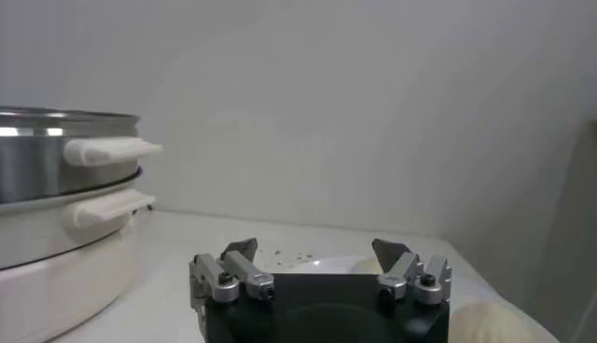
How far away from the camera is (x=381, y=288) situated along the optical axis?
0.491ft

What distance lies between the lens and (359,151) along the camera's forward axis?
2.083 feet

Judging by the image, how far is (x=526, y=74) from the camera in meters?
0.57

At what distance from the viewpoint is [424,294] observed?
0.15m

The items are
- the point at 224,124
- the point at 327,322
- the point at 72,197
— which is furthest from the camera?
the point at 224,124

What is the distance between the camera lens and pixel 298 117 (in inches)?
25.12

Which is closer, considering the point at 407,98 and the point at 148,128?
the point at 407,98

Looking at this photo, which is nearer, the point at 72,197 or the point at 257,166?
the point at 72,197

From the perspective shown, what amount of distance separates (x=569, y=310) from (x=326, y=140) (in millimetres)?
636

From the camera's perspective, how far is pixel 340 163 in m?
0.64

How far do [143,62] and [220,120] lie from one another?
0.22m

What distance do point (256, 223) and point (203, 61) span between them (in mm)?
368

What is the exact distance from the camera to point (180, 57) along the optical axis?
65.3cm

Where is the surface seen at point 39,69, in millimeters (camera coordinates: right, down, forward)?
(-606, -239, 700)

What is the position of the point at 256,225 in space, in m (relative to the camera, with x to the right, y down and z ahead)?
(-0.102, 0.116, 0.676)

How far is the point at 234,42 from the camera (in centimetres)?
63.1

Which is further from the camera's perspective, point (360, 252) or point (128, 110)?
point (128, 110)

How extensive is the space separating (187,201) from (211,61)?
0.32 metres

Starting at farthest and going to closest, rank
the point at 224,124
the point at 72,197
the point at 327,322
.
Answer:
the point at 224,124 → the point at 72,197 → the point at 327,322

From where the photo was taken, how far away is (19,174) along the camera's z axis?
0.799ft

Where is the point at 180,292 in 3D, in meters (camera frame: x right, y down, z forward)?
(-0.165, 0.162, 0.413)

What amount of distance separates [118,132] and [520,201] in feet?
2.35
